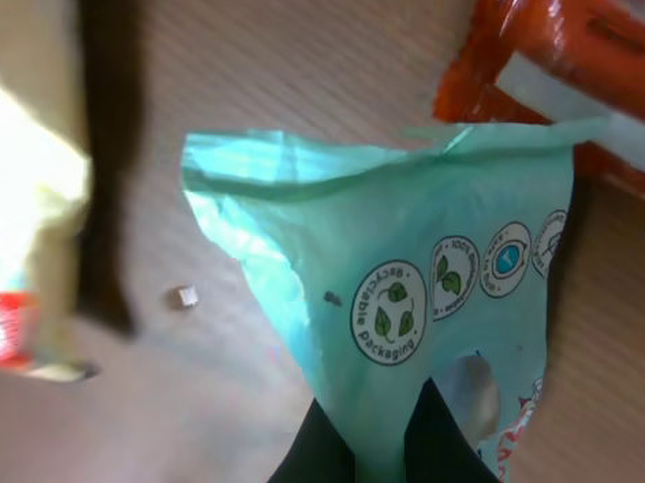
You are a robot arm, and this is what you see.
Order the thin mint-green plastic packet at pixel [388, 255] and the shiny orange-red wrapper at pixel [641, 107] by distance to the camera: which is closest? thin mint-green plastic packet
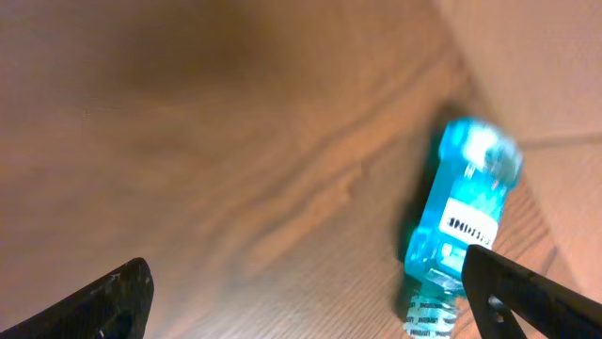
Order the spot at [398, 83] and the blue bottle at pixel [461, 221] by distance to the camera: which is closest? blue bottle at pixel [461, 221]
